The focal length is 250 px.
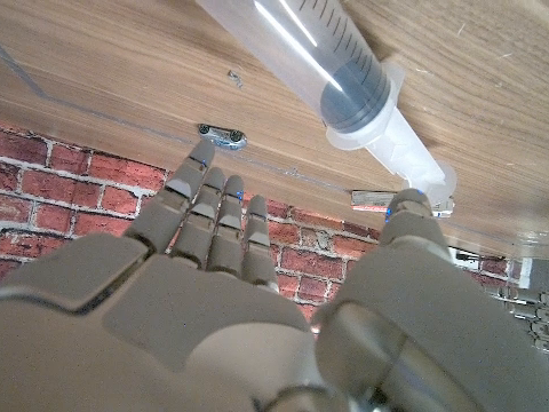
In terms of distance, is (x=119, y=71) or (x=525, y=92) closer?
(x=525, y=92)

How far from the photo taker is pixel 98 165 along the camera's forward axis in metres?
0.61

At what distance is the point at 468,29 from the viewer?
0.576ft

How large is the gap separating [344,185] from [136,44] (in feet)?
1.32

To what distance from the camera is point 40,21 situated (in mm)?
214

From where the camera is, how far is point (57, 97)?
0.36 metres

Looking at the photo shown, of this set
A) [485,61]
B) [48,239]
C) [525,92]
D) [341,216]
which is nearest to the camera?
[485,61]

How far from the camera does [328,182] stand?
1.679ft

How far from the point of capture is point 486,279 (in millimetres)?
1013

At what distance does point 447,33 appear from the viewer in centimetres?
18.0

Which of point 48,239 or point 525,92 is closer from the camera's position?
point 525,92

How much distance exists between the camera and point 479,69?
0.668 ft

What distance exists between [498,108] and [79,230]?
78.1cm

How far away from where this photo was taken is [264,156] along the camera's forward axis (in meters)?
0.43

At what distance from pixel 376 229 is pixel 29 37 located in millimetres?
879

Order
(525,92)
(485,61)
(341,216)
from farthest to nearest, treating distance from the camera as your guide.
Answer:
1. (341,216)
2. (525,92)
3. (485,61)

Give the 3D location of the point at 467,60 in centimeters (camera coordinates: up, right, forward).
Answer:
(9.3, 13.2, 19.7)

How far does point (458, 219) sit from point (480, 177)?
241 millimetres

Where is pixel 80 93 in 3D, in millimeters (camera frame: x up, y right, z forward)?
(146, -272, 331)

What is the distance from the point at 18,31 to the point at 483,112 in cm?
44.4

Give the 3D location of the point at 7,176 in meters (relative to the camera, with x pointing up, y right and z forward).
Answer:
(0.065, -0.636, 0.536)

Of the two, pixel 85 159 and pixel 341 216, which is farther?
pixel 341 216

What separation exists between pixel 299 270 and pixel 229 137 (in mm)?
480
